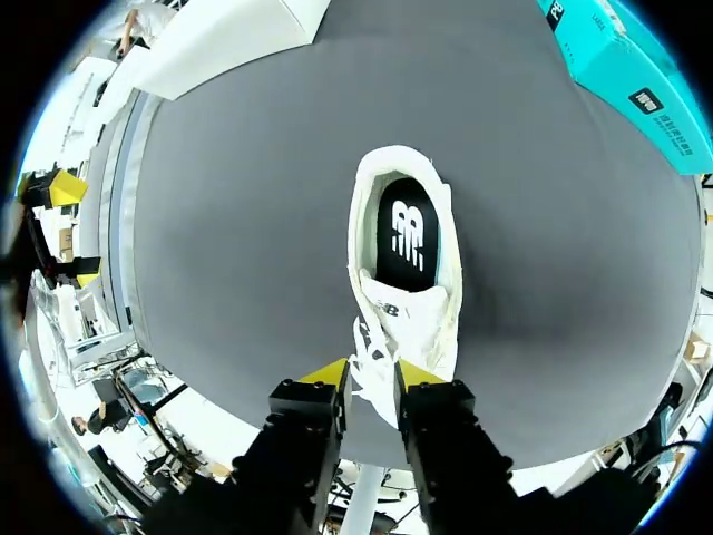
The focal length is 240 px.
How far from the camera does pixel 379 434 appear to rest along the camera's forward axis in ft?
0.969

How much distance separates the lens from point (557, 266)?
0.212m

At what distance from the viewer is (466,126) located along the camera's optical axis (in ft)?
0.673

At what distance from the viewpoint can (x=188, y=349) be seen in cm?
35.2

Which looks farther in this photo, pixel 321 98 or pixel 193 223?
pixel 193 223

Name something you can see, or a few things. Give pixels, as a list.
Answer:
- white tongue (412, 317)

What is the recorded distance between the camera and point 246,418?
35.3cm

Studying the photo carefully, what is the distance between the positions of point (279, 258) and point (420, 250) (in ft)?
0.569

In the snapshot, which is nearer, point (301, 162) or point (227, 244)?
point (301, 162)

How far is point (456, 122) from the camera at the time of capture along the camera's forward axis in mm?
206

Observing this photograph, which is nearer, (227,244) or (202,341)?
(227,244)

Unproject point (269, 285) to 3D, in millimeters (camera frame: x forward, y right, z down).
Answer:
(280, -133, 15)

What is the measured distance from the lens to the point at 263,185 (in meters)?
0.257

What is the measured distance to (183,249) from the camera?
30.6 cm

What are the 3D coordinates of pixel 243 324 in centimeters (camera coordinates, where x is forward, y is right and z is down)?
(30.1, -19.0, 7.4)

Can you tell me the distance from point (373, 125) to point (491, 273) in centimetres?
20.8

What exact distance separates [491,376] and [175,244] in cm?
54.3

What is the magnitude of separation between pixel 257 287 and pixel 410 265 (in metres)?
0.204
